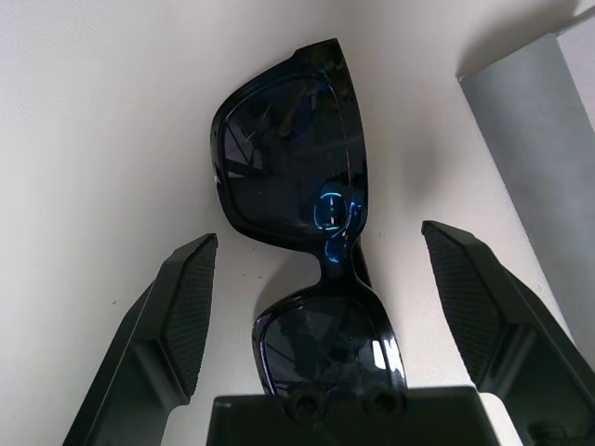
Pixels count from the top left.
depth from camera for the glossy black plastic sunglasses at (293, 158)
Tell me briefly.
About 125 mm.
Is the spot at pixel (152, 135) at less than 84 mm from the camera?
no
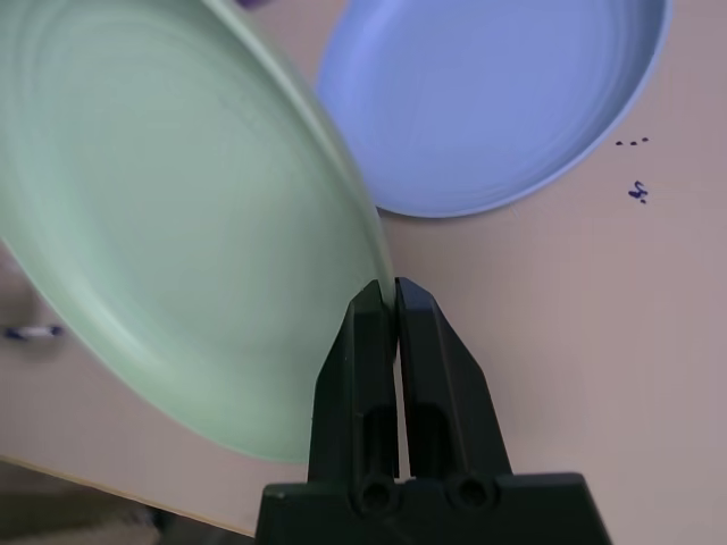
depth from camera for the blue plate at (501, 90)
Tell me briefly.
About 249 mm.
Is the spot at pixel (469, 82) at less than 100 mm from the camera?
no
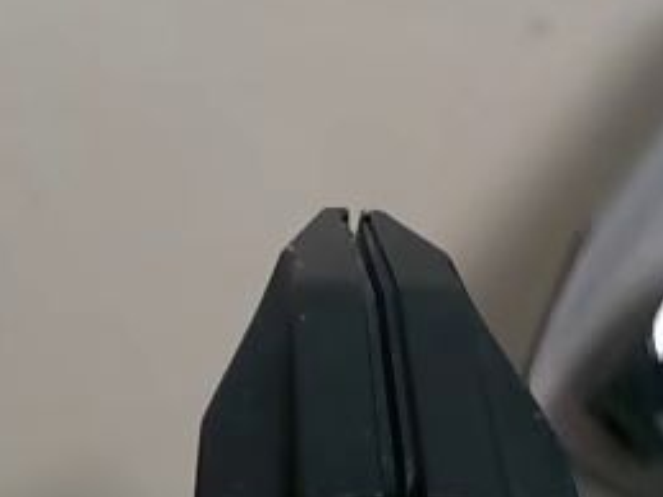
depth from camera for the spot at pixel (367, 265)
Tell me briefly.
About 116 mm.
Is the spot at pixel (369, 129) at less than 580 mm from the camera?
yes
